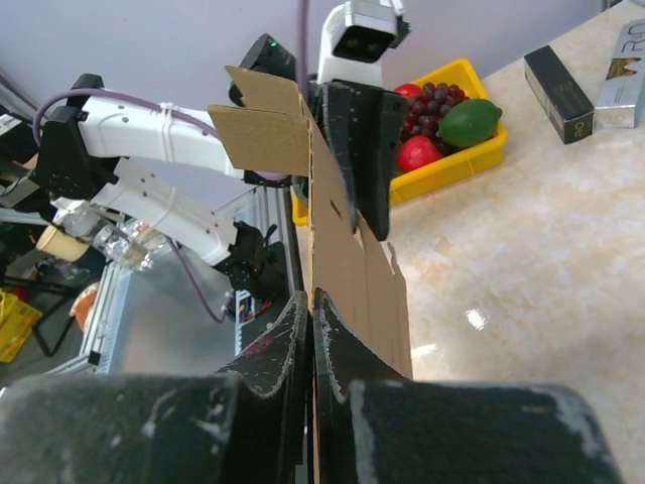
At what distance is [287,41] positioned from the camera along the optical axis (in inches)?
28.07

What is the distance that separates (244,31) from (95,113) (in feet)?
1.23

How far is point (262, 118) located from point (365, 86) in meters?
0.16

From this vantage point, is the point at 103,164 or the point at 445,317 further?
the point at 445,317

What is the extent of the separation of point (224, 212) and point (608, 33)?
82.2 cm

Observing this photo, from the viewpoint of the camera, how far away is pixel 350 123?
1.075ft

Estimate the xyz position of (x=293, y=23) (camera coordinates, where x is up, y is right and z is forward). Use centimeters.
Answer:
(39.2, -5.1, 69.3)

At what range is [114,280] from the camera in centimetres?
103.0

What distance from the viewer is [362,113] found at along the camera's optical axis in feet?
1.08

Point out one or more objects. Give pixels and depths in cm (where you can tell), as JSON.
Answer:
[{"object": "bin", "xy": [474, 161], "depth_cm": 60.9}, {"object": "box", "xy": [348, 262]}]

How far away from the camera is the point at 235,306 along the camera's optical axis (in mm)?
752

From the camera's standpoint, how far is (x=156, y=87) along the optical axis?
0.74m

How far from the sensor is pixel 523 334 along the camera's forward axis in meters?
0.47

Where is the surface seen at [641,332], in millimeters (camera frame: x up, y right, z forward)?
(-92, 339, 415)

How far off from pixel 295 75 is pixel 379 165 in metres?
0.14

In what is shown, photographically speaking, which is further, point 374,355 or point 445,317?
point 445,317

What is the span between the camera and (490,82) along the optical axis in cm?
74.2

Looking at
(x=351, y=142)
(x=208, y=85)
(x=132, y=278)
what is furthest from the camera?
(x=132, y=278)
